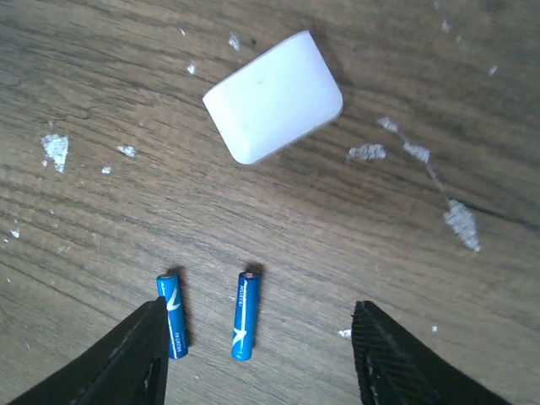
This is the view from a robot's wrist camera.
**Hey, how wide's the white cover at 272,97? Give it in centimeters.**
3.7 cm

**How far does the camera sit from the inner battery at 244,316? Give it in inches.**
6.1 in

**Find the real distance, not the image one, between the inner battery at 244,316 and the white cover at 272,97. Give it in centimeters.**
10.0 cm

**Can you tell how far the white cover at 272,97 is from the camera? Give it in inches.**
5.4 in

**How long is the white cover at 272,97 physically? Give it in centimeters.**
5.3 cm

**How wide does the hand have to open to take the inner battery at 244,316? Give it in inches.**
0.4 in

